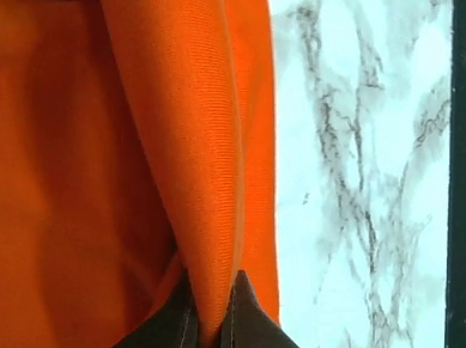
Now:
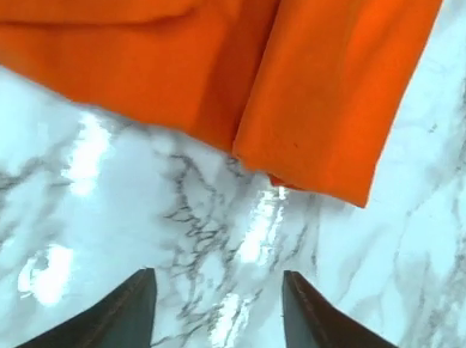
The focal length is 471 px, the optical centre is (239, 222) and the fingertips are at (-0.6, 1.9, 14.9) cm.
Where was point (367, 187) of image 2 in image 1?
[276, 297]
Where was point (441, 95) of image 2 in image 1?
[301, 158]
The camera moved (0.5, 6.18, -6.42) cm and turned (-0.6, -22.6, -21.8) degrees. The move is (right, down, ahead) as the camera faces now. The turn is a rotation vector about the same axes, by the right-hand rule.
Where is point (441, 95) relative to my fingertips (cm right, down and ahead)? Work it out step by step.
Match in image 1: (301, 158)
Lens distortion: small
Without the rotation = (301, 158) rotated by (0.6, 22.6, 21.8) degrees = (532, 214)
Parallax in y = 214 − 95 = 119 px
Pixels from centre = 214 − 222 = -8 px
Depth = (focal length × move down − pixels from centre × move ahead) ÷ parallax = (471 × 6.18 − (-8) × (-6.42)) ÷ 119 = (2910.78 − 51.36) ÷ 119 = 2859.42 ÷ 119 = 24.0 cm
Right of the camera ≈ 10.4 cm
Down from the camera ≈ -6.6 cm
Offset = (right, down, depth) − fingertips = (10.4, -6.6, 24.0) − (-0.6, 1.9, 14.9) = (11.0, -8.5, 9.1) cm
Would the fingertips close on that exact spot? no
